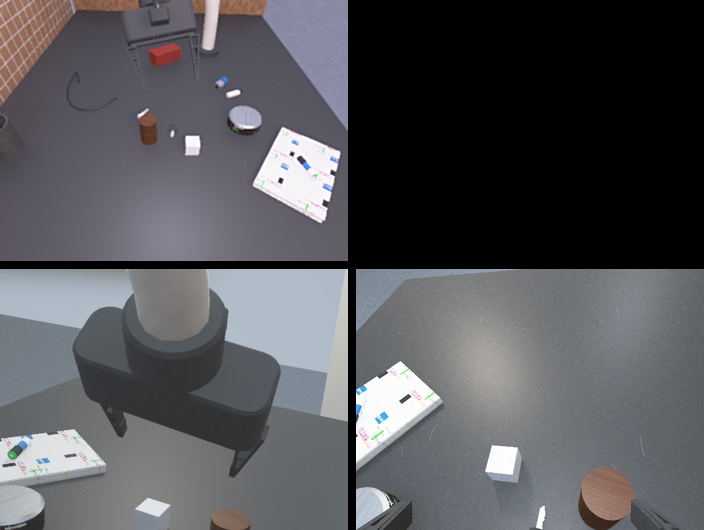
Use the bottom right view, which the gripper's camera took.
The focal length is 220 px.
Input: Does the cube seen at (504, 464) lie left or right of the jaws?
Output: Left.
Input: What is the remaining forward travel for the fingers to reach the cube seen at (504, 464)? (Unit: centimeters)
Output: Approx. 13.0 cm.
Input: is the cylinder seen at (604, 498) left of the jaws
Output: Nope.
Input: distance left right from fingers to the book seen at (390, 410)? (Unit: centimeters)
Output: Left 20.3 cm.
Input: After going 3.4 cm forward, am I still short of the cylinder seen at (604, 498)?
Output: Yep.
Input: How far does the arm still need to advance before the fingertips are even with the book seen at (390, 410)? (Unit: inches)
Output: Approx. 9.1 in.
